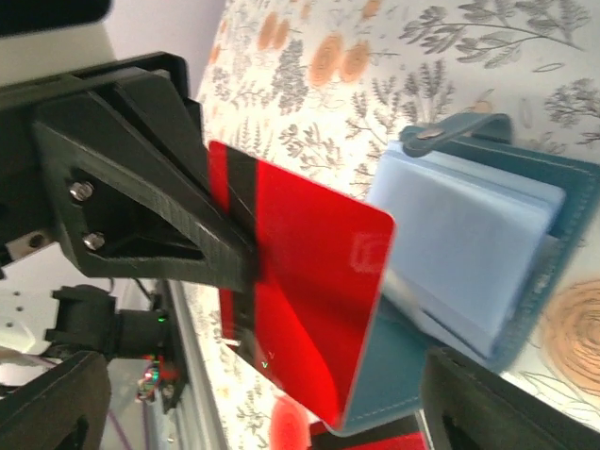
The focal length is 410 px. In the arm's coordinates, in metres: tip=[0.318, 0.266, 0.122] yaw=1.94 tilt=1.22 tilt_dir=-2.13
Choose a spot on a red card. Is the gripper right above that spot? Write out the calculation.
Red card: at (303, 280)
Where the gripper would land: (346, 374)
Offset right in the image ≈ 0.005 m, ignoring height (the point only appears left of the landing spot because of the viewpoint)
Offset up in the image ≈ 0.022 m
Image right, in the arm's axes = (cos(yaw), sin(yaw)) = (cos(1.94), sin(1.94)) = (-0.361, 0.933)
Image up, in the arm's axes = (-sin(yaw), cos(yaw)) = (-0.933, -0.361)
Move = offset right × image right + offset up × image up = 0.005 × (-0.361, 0.933) + 0.022 × (-0.933, -0.361) = (-0.022, -0.003) m
Goal = tip + move = (0.318, 0.266) + (-0.022, -0.003) = (0.296, 0.263) m
Distance to move = √((-0.022)² + (-0.003)²) = 0.022 m
Lined up (within 0.02 m)? 0.022 ≥ 0.02, so no
